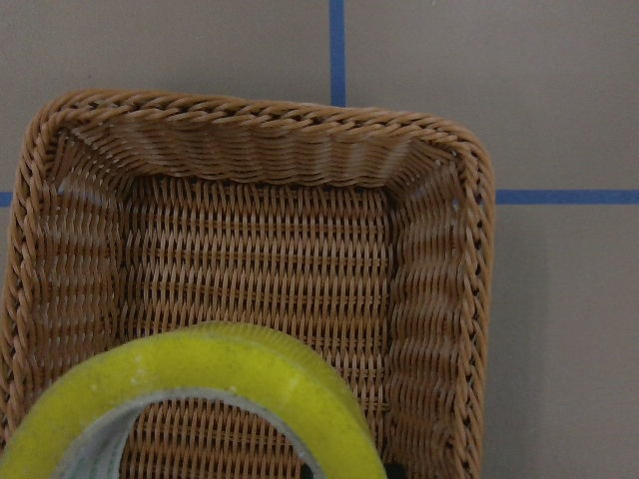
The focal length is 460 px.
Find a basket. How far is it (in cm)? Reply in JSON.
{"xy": [326, 225], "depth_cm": 29.7}
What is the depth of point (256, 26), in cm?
31.4
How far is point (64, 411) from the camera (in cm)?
11.2
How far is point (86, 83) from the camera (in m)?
0.307
